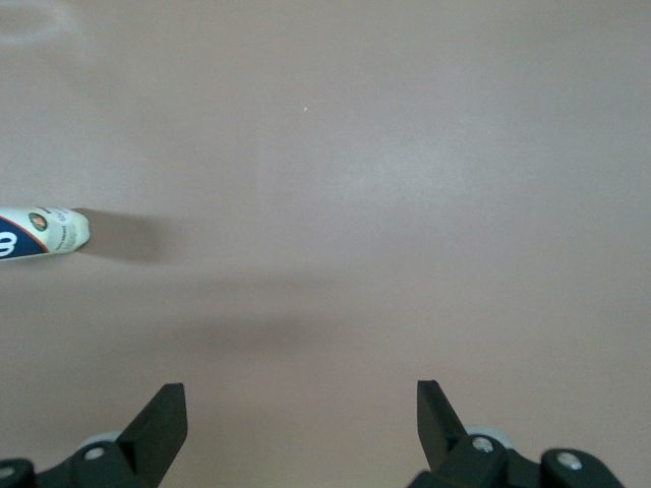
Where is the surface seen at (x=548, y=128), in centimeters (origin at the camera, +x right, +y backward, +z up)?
(35.1, -62.0, 18.6)

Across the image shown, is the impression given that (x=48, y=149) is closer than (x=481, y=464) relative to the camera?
No

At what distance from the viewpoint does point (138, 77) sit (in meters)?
0.632

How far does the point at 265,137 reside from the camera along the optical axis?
24.96 inches

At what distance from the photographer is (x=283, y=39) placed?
0.622 meters

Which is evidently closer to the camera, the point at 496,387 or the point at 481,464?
the point at 481,464

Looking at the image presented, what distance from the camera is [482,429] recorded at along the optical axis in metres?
0.660

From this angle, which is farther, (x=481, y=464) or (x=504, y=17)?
(x=504, y=17)

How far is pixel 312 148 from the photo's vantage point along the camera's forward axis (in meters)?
0.633

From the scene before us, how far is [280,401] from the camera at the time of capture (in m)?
0.666

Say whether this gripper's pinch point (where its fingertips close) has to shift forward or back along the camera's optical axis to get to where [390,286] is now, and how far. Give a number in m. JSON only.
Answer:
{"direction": "forward", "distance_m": 0.482}

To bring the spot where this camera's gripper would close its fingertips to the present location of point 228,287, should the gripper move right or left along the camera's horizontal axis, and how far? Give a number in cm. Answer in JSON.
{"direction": "left", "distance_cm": 15.4}

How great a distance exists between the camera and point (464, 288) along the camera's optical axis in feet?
2.109

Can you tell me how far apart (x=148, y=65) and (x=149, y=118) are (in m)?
0.084

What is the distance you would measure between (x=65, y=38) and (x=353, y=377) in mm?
728

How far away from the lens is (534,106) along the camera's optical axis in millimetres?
618

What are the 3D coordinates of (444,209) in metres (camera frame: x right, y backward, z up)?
(0.187, -0.634, 0.058)

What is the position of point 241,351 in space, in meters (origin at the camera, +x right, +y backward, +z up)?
(-0.145, -0.661, -0.178)

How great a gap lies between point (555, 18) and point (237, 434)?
85.3cm

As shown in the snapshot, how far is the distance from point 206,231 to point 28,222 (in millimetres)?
238

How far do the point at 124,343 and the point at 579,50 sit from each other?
2.885ft

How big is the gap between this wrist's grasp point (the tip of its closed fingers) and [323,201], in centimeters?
49.3

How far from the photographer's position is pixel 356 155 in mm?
632

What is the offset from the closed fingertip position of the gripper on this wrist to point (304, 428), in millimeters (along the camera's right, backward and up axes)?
(-29, -505, -252)

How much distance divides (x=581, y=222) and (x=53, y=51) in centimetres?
89.8
